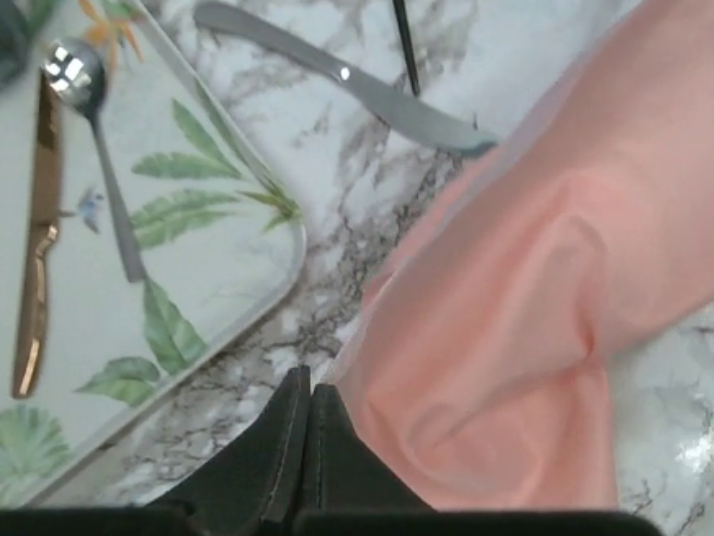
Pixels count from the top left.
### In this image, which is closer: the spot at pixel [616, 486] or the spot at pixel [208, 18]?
It looks like the spot at pixel [616, 486] is nearer.

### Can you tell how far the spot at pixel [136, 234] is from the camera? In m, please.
Depth: 0.406m.

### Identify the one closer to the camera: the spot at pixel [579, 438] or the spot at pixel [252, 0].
Closer: the spot at pixel [579, 438]

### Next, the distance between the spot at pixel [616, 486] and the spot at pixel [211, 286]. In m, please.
roughly 0.262m

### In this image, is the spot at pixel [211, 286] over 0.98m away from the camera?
Nope

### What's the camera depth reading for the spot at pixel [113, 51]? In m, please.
Looks like 0.435m.

